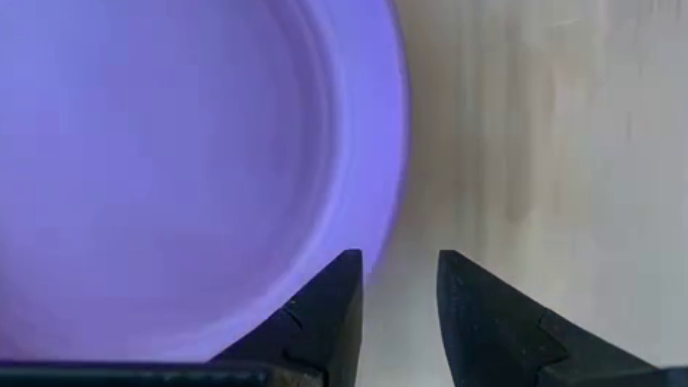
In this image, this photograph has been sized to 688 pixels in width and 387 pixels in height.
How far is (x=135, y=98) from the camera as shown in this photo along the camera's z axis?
15.6cm

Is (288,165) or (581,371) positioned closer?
(581,371)

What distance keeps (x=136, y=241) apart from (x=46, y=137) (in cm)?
4.6

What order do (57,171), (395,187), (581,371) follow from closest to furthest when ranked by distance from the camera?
(581,371) < (395,187) < (57,171)

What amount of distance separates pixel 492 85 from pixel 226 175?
0.089m

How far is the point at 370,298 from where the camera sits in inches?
6.31

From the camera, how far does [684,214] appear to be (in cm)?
13.9

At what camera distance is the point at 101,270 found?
165 mm

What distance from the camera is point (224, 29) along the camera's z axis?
148 mm

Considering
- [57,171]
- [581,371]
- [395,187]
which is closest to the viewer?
[581,371]

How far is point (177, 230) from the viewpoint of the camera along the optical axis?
16.0cm

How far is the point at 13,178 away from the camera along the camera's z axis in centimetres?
16.5

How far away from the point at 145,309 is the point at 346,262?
0.331 feet

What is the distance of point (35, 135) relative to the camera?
0.162 m

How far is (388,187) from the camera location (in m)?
0.137

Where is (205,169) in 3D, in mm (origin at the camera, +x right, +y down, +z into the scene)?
(-45, -8, 156)

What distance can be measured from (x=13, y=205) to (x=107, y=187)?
3.6 cm

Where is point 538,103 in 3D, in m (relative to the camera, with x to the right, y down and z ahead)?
(0.060, -0.028, 0.142)

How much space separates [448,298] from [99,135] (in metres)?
0.129

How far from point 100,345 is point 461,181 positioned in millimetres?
137

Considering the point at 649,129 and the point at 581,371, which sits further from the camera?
the point at 649,129

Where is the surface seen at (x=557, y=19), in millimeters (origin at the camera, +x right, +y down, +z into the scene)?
(64, -52, 137)
